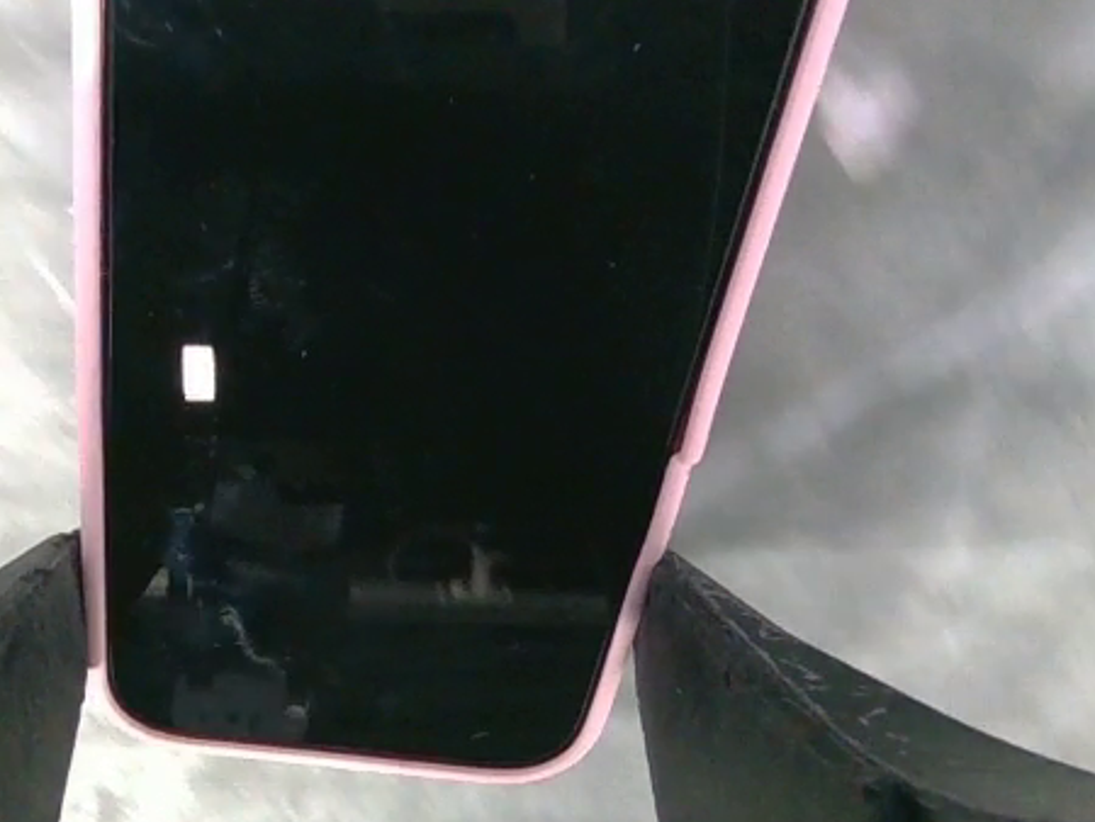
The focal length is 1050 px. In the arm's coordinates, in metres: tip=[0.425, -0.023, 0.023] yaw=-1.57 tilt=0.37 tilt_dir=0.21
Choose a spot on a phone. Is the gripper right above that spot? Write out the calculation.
Phone: pixel (410, 290)
Going straight down, the gripper lands at: (372, 564)
Offset right in the picture ~ 0.006 m
Offset up in the picture ~ 0.045 m
Picture right, in the arm's axes = (cos(yaw), sin(yaw)) = (cos(-1.57), sin(-1.57)) = (0.001, -1.000)
Picture up, in the arm's axes = (-sin(yaw), cos(yaw)) = (1.000, 0.001)
Move = offset right * picture right + offset up * picture up = 0.006 * (0.001, -1.000) + 0.045 * (1.000, 0.001) = (0.045, -0.006) m
New position = tip + move = (0.425, -0.023) + (0.045, -0.006) = (0.470, -0.029) m
Length of the move = sqrt(0.045**2 + (-0.006)**2) = 0.045 m
Lined up (within 0.02 m)? 0.045 >= 0.02, so no
